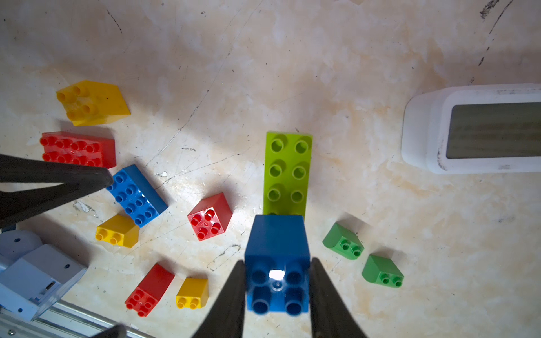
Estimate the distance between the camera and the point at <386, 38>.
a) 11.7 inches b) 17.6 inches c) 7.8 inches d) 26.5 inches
c
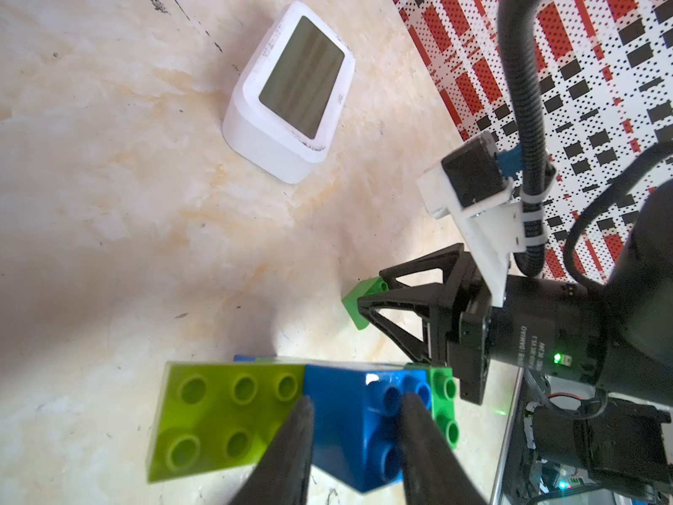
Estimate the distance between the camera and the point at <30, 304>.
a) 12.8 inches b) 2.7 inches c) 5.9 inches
c
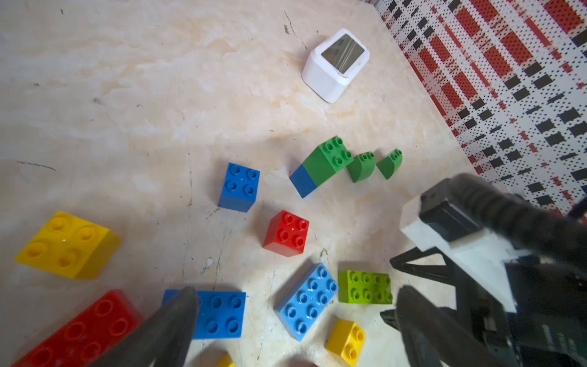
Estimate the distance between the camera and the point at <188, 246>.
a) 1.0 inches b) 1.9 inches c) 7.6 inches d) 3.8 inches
c
